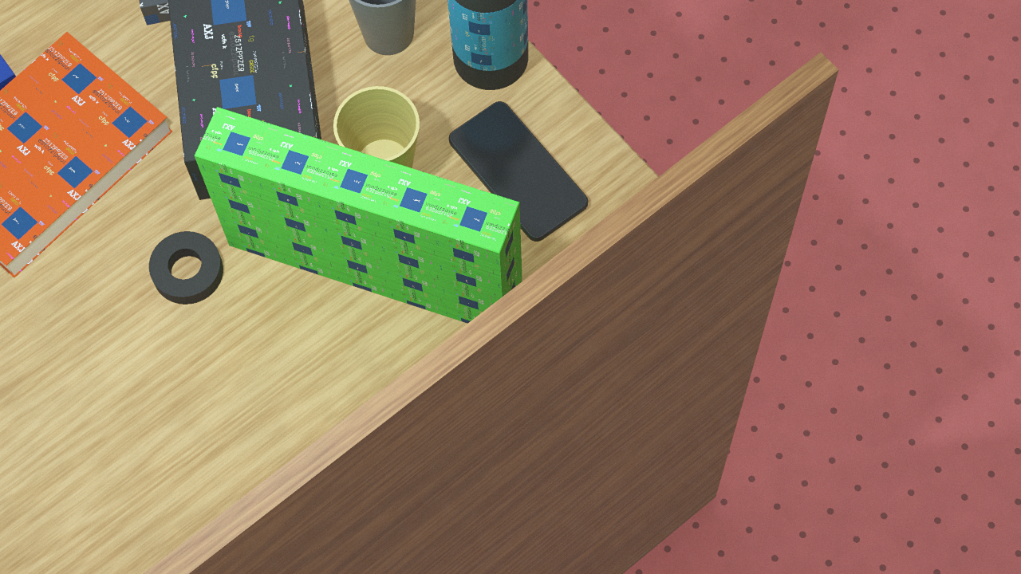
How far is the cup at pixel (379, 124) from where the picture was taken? 1.85 meters
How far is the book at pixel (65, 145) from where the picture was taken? 1.85 meters
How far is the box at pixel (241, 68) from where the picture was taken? 1.82 meters
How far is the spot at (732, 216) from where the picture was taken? 1.53 meters
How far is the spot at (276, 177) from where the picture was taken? 1.65 meters
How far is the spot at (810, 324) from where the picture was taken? 2.57 meters
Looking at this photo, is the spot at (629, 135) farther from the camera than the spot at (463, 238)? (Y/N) Y
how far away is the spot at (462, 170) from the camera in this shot 1.87 meters
